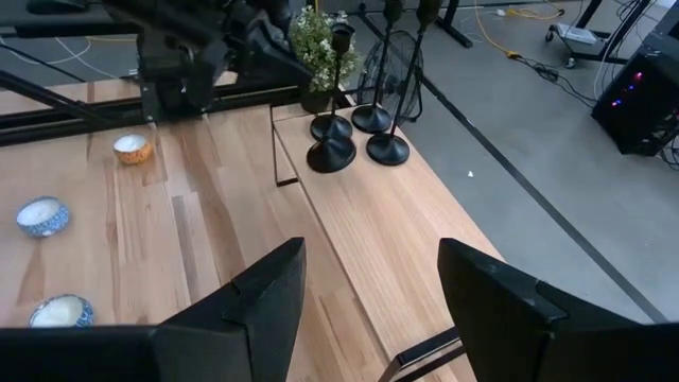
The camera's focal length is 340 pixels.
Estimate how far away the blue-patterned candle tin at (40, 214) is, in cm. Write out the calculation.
True size ~ 6.5 cm
Edges: (27, 201), (58, 232)
Apparent size = sqrt((58 - 27)**2 + (232 - 201)**2) = 44 px
Distance from the camera = focal length * true size / apparent size = 340 * 6.5 / 44 = 50.2 cm
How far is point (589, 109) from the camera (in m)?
2.670
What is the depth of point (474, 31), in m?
3.334
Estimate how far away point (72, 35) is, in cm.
88.6
